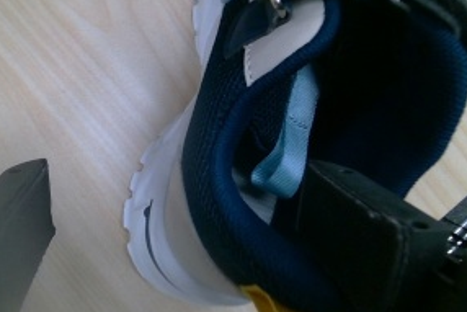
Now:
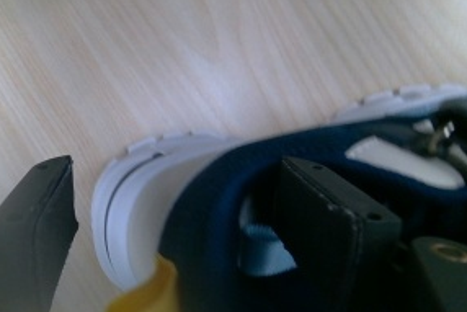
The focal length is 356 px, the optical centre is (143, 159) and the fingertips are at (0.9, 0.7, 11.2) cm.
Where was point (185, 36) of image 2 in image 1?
[75, 6]
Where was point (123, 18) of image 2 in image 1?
out of view
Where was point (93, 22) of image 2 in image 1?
out of view
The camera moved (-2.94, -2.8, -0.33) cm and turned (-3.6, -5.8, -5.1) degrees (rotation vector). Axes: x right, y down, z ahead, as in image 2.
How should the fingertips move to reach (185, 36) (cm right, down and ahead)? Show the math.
In image 1: (75, 6)
Lens distortion: small
With the camera's turn undone = (75, 6) rotated by (3.6, 5.8, 5.1) degrees = (125, -23)
Parallax in x = 125 - 185 = -60 px
Pixels from centre = 125 - 143 = -18 px
Depth = (focal length × move right - pixels from centre × move ahead) / parallax = (356 × (-2.94) - (-18) × (-0.33)) / (-60) = (-1046.64 - 5.94) / (-60) = -1052.58 / (-60) = 17.5 cm
Right of the camera = (x - centre x) × depth / focal length = (185 - 143) × 17.5 / 356 = 2.1 cm
Down from the camera = (y - centre y) × depth / focal length = (36 - 159) × 17.5 / 356 = -6.0 cm
From the fingertips = (right, down, depth) - fingertips = (2.1, -6.0, 17.5) - (0.9, 0.7, 11.2) = (1.2, -6.7, 6.3) cm
Between the fingers? no
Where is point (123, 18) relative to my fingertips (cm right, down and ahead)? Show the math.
In image 1: out of view, so can't triangulate
Depth ≈ 17.4 cm
Right of the camera = (x - centre x) × depth / focal length = (123 - 143) × 17.4 / 356 = -1.0 cm
Down from the camera = (y - centre y) × depth / focal length = (18 - 159) × 17.4 / 356 = -6.9 cm
From the fingertips = (right, down, depth) - fingertips = (-1.0, -6.9, 17.4) - (0.9, 0.7, 11.2) = (-1.9, -7.6, 6.2) cm
Between the fingers? no
